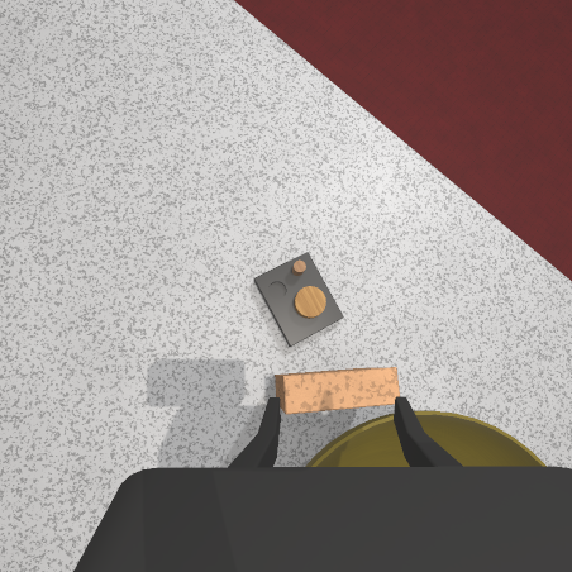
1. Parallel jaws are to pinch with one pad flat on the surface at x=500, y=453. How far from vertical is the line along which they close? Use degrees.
72 degrees
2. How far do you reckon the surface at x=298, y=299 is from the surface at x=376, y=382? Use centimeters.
11 cm
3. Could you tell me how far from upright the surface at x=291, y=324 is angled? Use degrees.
90 degrees
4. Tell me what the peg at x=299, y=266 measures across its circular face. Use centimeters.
1 cm
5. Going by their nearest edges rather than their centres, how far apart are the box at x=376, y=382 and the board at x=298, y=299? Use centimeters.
2 cm
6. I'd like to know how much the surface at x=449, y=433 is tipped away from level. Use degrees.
62 degrees
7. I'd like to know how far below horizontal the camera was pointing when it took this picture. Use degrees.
77 degrees
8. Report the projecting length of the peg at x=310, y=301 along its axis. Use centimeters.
1 cm
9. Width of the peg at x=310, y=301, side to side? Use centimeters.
3 cm
